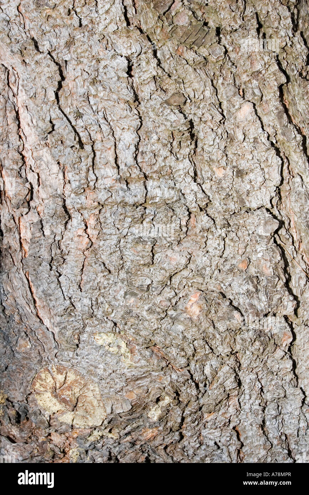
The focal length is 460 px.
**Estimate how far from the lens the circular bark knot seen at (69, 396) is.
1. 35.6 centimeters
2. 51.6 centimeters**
2. 51.6 centimeters

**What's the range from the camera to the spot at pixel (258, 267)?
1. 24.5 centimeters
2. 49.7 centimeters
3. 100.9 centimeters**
2. 49.7 centimeters

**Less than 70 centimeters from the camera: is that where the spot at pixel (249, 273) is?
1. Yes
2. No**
1. Yes

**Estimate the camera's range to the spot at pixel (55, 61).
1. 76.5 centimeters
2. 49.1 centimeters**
2. 49.1 centimeters

